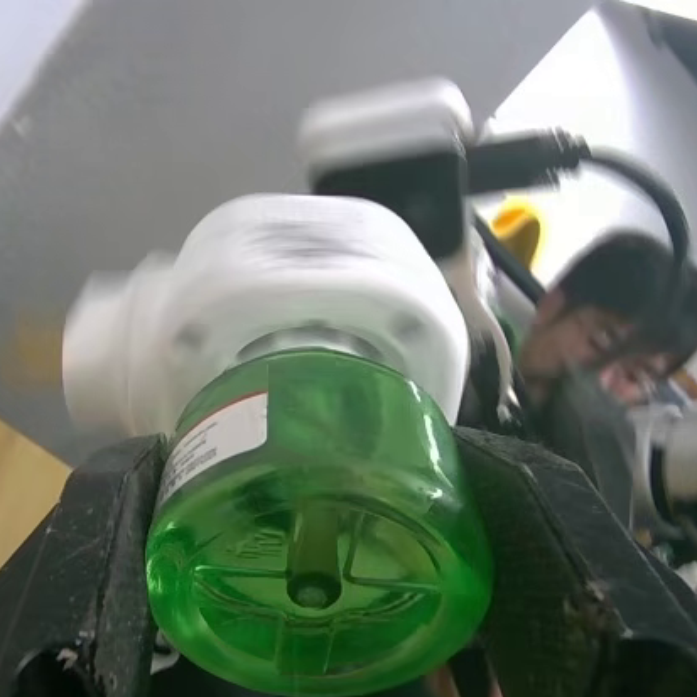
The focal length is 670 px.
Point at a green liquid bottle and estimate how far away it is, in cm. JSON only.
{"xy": [319, 561], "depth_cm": 7.9}
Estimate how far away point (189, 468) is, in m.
0.08
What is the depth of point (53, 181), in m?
0.68
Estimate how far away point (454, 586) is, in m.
0.08
